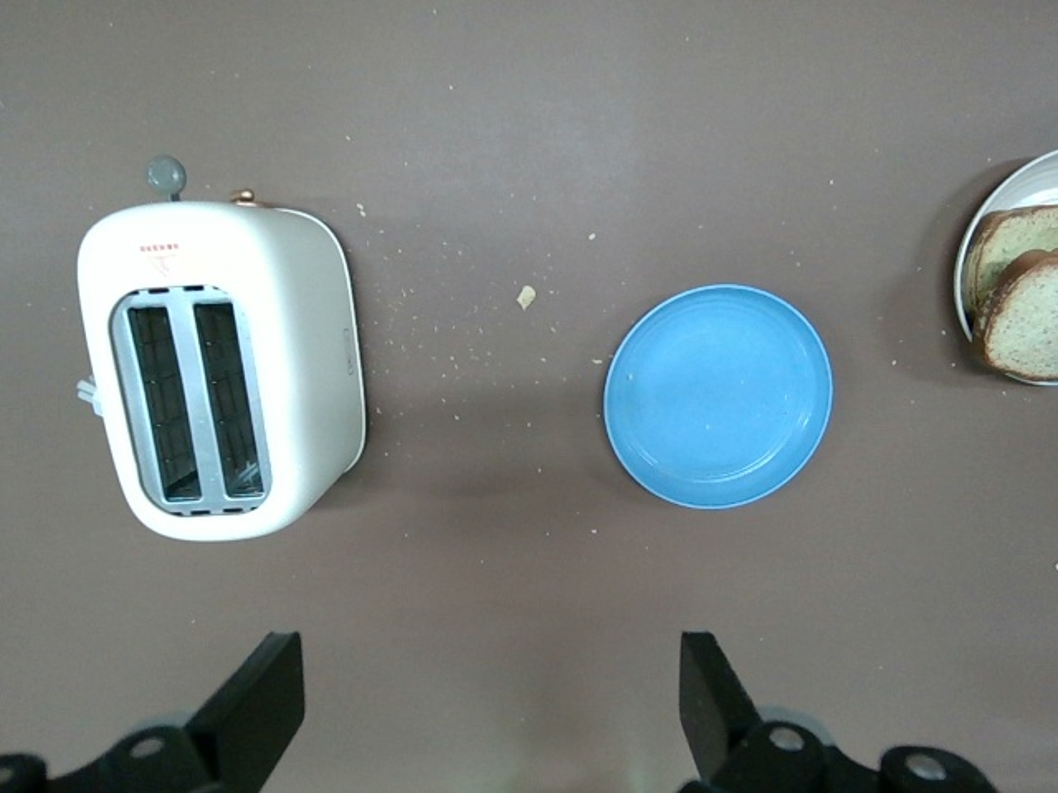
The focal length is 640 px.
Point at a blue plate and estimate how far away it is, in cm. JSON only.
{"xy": [718, 395], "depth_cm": 56.9}
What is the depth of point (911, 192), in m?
0.54
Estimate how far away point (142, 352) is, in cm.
41.5
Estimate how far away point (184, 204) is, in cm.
38.7
